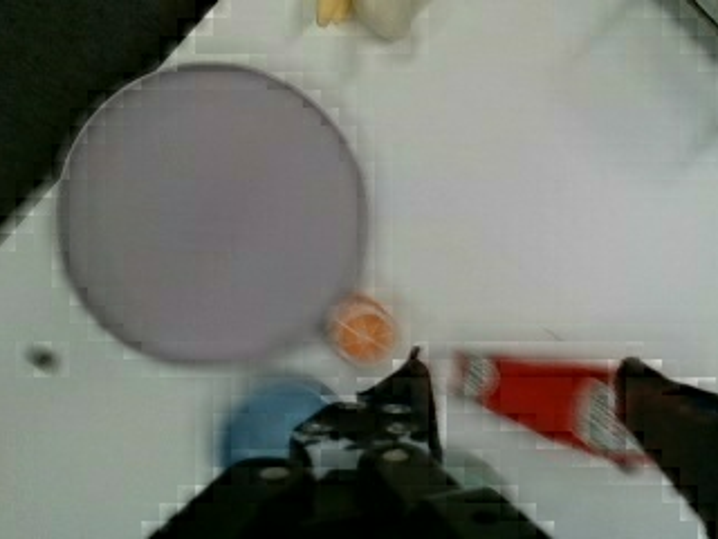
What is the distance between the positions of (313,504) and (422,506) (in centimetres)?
2.9

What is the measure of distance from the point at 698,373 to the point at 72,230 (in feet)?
1.809

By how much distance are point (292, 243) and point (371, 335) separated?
0.342ft

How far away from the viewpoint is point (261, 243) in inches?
22.82

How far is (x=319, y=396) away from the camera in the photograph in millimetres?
612

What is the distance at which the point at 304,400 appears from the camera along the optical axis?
61.0 centimetres

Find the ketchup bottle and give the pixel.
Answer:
[548, 403]

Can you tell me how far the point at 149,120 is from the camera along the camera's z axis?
0.560 metres

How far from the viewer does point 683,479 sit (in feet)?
0.465

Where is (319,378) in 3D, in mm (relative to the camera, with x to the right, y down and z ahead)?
(-35, 97, 617)

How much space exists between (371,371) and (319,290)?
89 mm

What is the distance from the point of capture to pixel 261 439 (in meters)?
0.608

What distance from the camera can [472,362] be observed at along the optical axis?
0.601m

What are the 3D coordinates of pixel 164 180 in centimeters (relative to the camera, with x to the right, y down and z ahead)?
(-15.6, -7.1, 56.5)

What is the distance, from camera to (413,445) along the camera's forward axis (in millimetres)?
115
